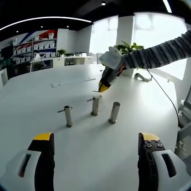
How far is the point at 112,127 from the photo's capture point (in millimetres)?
225

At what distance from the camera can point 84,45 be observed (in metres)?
4.185

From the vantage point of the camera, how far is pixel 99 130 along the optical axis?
212mm

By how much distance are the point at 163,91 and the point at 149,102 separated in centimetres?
39.5

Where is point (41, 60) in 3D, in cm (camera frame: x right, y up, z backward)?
(-192.2, 126.9, -235.2)

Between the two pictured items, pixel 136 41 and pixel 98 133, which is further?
pixel 136 41

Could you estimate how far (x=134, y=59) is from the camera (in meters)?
0.267

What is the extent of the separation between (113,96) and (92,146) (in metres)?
0.265

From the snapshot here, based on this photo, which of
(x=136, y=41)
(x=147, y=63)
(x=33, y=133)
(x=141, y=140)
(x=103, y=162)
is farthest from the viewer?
(x=136, y=41)

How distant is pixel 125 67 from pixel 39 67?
417.0 cm

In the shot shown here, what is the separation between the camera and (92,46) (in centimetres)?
377.7

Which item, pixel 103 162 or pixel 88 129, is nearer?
pixel 103 162

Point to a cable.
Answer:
(161, 85)

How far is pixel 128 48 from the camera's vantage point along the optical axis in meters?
0.705

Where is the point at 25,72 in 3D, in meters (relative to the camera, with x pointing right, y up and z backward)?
(-3.870, 1.337, -3.386)

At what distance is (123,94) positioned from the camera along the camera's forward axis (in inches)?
16.28

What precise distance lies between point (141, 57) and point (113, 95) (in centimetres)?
21.7

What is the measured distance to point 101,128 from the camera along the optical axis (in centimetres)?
21.9
